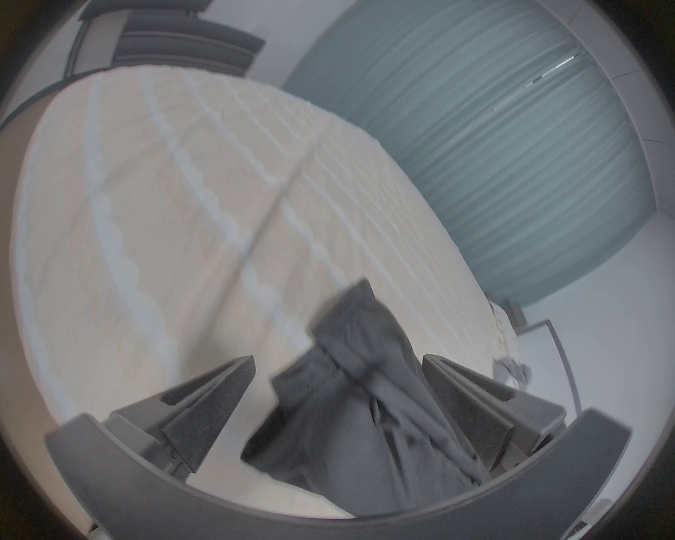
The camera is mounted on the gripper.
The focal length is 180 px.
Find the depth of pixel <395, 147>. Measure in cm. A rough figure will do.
126 centimeters

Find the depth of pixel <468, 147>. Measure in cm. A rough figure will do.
102 centimeters

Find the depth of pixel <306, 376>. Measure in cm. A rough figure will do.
11 centimeters

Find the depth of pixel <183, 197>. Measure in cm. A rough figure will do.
11 centimeters

